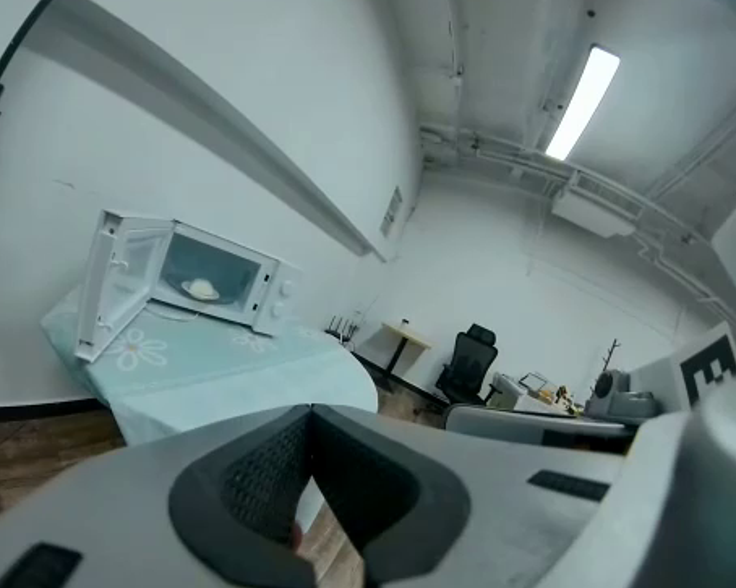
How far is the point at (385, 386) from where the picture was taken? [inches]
116.6 in.
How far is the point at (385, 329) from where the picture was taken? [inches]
133.7 in.
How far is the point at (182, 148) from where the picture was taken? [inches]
27.4 in.
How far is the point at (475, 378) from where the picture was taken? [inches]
109.7 in.
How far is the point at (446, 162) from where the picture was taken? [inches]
134.4 in.
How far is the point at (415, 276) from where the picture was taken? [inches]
134.6 in.
